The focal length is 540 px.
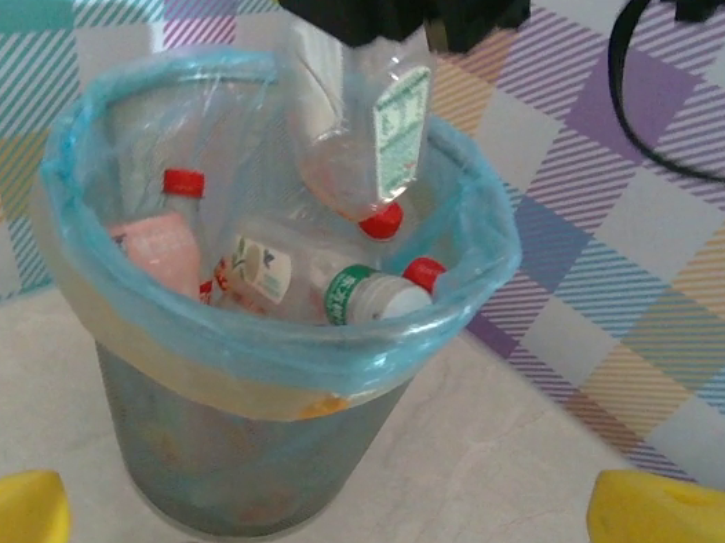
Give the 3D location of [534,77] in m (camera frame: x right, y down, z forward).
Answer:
(0.178, -0.201, 0.584)

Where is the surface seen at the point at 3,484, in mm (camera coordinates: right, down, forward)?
(-56, 33, 78)

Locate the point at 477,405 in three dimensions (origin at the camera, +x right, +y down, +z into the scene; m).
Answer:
(0.125, 0.147, 0.593)

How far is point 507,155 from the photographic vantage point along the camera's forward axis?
24.94 inches

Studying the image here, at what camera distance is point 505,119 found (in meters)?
0.620

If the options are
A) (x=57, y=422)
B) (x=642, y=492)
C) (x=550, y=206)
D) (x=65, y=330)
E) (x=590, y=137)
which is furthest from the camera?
(x=550, y=206)

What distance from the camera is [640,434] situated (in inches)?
25.22

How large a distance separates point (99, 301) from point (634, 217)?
1.710 feet

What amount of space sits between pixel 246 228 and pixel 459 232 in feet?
0.466

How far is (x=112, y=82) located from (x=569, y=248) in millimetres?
496

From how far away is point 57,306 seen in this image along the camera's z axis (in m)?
0.542

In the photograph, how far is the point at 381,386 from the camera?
10.42 inches

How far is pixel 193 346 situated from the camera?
0.711 ft

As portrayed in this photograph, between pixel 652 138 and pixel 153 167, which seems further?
pixel 652 138

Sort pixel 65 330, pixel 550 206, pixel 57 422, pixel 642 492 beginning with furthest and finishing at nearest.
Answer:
pixel 550 206 → pixel 65 330 → pixel 57 422 → pixel 642 492

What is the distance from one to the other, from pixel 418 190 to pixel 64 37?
33.1cm

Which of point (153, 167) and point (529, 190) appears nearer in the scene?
point (153, 167)

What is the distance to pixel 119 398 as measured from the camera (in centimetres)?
34.2

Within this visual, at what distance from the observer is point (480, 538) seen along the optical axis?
478 millimetres

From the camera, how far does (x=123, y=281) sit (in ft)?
0.701

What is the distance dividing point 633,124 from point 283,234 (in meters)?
0.384

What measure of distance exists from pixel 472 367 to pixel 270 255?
374mm

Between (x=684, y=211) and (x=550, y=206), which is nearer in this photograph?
(x=684, y=211)
